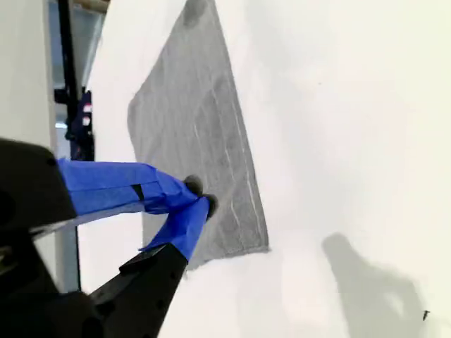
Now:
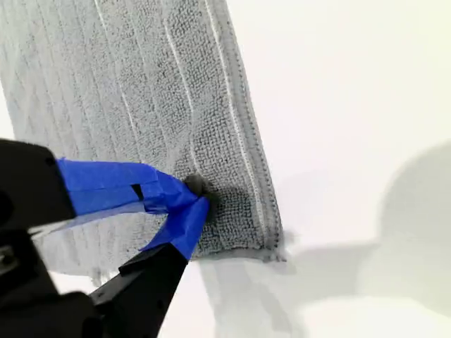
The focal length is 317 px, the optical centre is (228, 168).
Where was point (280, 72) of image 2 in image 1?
[270, 168]
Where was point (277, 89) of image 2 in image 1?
[268, 175]
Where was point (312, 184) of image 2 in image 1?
[282, 220]
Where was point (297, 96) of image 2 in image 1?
[276, 179]
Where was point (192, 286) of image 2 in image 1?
[226, 280]
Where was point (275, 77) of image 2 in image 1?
[268, 169]
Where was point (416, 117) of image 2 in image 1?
[315, 191]
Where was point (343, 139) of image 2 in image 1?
[292, 199]
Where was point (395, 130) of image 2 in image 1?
[309, 196]
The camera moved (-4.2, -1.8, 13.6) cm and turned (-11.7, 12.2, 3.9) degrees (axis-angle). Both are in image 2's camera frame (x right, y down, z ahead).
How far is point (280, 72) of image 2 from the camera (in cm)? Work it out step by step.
Same point in image 1: (270, 168)
Lens distortion: small
Corrected for the turn = (270, 168) rotated by (11.7, -12.2, -3.9) degrees = (200, 102)
Shift in x = 200 - 280 = -80 px
Pixels from centre = 200 - 228 = -28 px
Depth = (focal length * move right - pixels from centre * move ahead) / shift = (317 * (-4.2) - (-28) * 13.6) / (-80) = (-1331.4 - (-380.8)) / (-80) = -950.6 / (-80) = 11.9 cm
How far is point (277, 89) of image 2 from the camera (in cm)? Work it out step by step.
Same point in image 1: (268, 175)
Lens distortion: small
Corrected for the turn = (268, 175) rotated by (11.7, -12.2, -3.9) degrees = (198, 109)
Shift in x = 198 - 277 = -79 px
Pixels from centre = 198 - 228 = -30 px
Depth = (focal length * move right - pixels from centre * move ahead) / shift = (317 * (-4.2) - (-30) * 13.6) / (-79) = (-1331.4 - (-408)) / (-79) = -923.4 / (-79) = 11.7 cm
